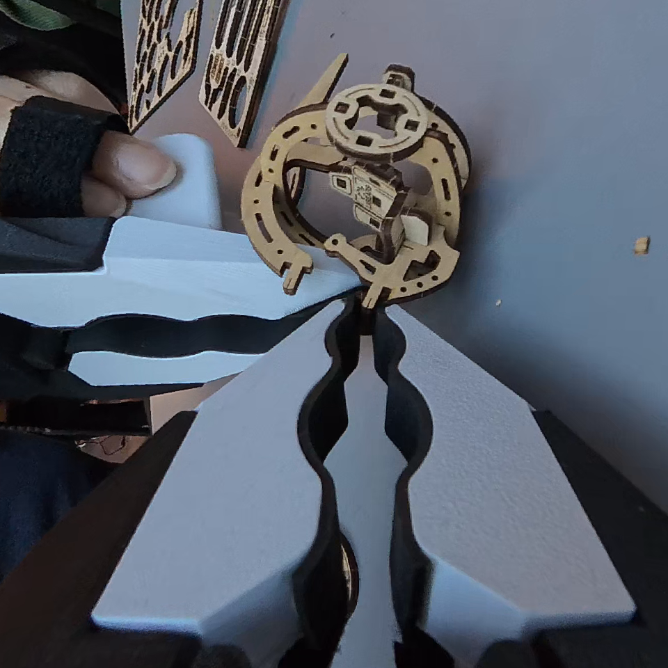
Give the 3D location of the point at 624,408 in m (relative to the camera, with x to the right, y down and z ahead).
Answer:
(0.059, 0.015, 0.107)

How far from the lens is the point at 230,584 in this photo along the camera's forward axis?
2.68 inches

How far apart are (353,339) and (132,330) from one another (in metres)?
0.080

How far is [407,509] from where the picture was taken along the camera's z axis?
0.076m

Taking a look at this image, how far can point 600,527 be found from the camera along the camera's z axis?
7.1 centimetres

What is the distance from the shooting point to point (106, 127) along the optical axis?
0.149 meters

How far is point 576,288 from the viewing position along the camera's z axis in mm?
120

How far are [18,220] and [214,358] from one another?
0.060m

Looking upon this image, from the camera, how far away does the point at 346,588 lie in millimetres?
170

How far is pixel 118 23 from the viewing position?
740mm

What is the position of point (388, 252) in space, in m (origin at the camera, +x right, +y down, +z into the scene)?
(0.014, -0.019, 0.137)

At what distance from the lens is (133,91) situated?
0.522 metres

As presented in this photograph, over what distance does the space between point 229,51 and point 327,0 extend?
0.103 meters

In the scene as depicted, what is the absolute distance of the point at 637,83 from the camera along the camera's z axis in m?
0.113

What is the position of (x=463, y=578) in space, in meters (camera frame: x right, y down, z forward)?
(0.016, 0.030, 0.066)
